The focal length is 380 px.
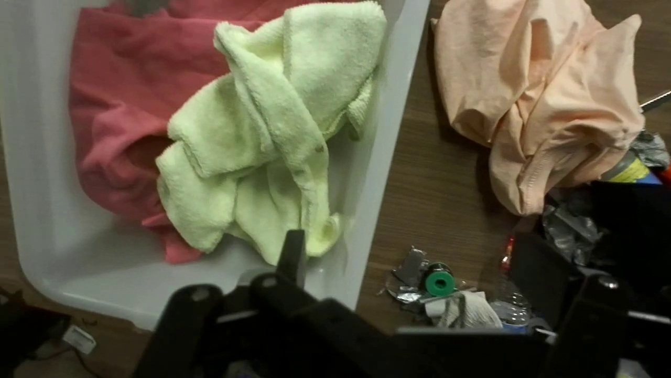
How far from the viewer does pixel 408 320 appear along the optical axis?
704 millimetres

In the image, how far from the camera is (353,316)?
0.092 meters

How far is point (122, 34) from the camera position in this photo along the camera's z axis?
0.304 metres

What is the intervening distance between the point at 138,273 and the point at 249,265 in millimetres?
97

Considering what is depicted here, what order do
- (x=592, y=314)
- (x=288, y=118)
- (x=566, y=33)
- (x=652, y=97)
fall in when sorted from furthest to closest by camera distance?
1. (x=652, y=97)
2. (x=566, y=33)
3. (x=288, y=118)
4. (x=592, y=314)

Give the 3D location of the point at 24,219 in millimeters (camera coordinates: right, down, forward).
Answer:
(-235, 21, 291)

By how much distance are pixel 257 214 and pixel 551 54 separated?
16.55 inches

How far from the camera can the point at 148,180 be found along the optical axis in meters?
0.309

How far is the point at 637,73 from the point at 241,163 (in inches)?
22.12

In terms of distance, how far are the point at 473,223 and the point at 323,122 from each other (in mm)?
430

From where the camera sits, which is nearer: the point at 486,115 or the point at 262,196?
the point at 262,196

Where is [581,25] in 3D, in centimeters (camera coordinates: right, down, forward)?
(31.9, -21.5, 50.2)

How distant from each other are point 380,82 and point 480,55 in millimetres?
317

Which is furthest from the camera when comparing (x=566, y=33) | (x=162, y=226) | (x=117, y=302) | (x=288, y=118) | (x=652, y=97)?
(x=652, y=97)

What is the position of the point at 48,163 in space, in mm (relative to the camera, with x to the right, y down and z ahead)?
(-220, -22, 294)

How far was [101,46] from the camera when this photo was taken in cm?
29.9

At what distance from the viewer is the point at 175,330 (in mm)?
93

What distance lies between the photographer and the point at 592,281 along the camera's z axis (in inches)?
4.57

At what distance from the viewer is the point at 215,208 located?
326 millimetres

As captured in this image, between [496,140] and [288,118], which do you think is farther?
[496,140]

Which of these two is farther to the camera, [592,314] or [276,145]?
[276,145]

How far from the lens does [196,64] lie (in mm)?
315

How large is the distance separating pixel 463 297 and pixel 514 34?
39.4cm
